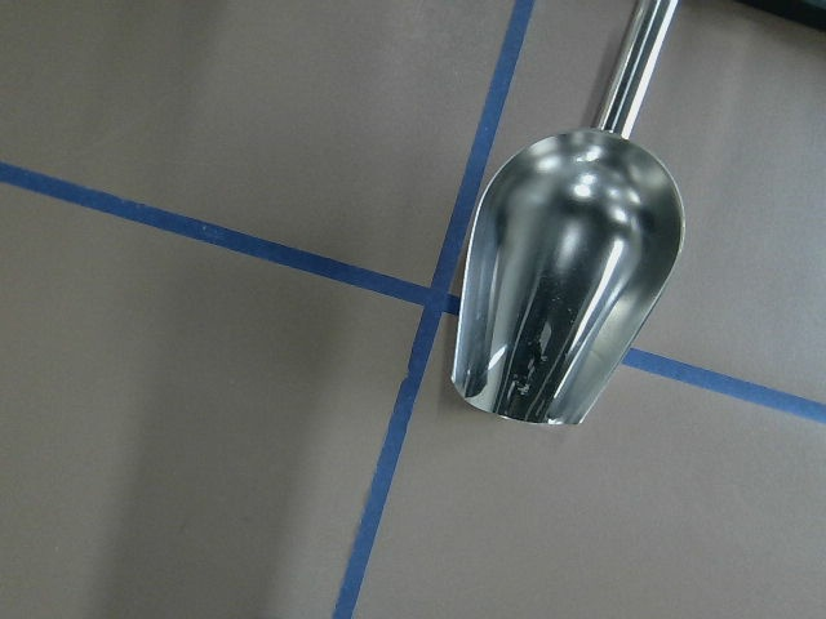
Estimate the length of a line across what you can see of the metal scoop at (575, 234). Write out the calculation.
Actual size ≈ 18.3 cm
Opposite edges: (494, 413), (655, 62)
Apparent size = √((655 - 494)² + (413 - 62)²) = 386 px
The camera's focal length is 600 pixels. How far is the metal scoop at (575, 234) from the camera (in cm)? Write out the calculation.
Depth = focal length × actual size / apparent size = 600 × 18.3 / 386 = 28.4 cm
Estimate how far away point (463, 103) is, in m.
0.317
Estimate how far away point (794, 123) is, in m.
0.324
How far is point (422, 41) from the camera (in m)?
0.316
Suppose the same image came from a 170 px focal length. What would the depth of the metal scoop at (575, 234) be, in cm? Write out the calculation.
Depth = focal length × actual size / apparent size = 170 × 18.3 / 386 = 8.1 cm
